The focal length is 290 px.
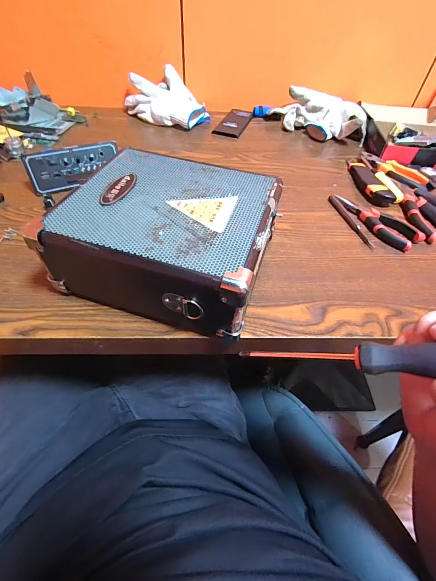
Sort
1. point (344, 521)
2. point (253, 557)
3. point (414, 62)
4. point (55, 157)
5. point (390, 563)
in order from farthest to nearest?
point (414, 62), point (55, 157), point (344, 521), point (390, 563), point (253, 557)

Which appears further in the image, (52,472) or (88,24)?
(88,24)

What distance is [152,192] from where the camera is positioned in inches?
13.82

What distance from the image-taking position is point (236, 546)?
9.61 inches

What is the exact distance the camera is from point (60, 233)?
29.6cm

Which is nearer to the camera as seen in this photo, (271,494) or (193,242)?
(193,242)

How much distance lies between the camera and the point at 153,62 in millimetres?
682

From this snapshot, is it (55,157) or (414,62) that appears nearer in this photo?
(55,157)

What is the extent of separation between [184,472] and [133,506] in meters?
0.058

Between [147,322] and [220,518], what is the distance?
21.3cm

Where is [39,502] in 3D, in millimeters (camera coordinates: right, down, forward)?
(-200, 238, 327)

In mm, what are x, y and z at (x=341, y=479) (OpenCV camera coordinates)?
(169, 258, 398)

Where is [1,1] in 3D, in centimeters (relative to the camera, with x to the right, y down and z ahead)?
(-43.2, -57.9, 58.3)

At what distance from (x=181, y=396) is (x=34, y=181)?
0.423 meters

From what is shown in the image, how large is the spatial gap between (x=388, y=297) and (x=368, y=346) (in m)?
0.226

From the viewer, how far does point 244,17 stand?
2.159 feet

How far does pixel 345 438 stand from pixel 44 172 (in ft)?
3.487

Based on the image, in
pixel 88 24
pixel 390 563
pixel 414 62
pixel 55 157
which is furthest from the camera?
pixel 414 62

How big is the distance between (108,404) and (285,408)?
283mm

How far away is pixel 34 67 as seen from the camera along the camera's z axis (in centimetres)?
65.9

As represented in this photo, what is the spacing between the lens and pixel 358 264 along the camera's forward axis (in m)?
0.424

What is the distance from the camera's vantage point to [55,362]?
46.3 centimetres

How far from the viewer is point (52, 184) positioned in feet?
1.619
